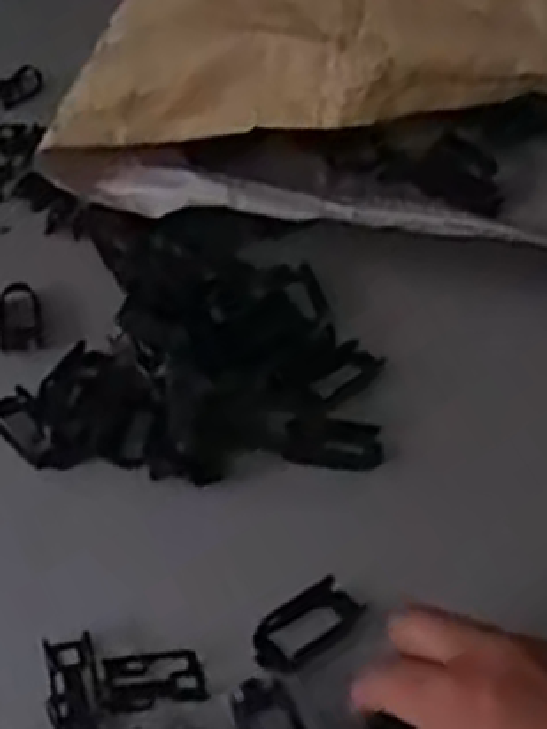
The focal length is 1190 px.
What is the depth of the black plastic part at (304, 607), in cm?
49.2
